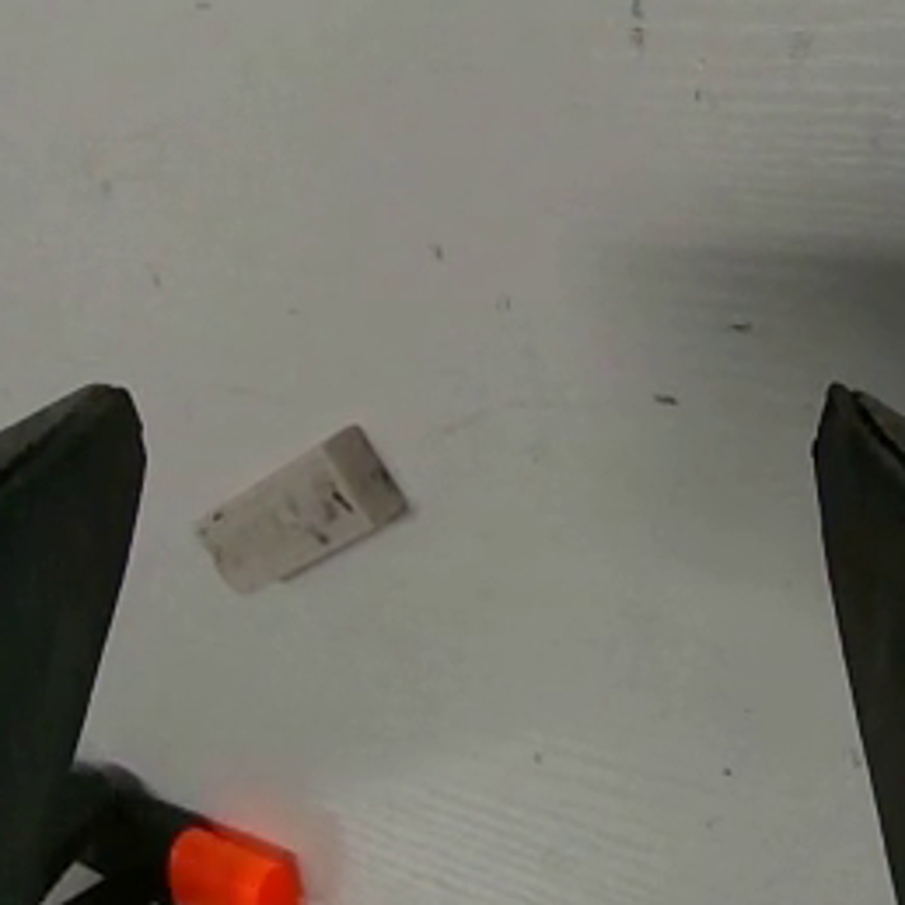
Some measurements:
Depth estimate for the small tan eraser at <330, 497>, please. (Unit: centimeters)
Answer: From the viewpoint of this photo, the small tan eraser at <330, 497> is 28 cm away.
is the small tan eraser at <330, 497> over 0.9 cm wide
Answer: yes
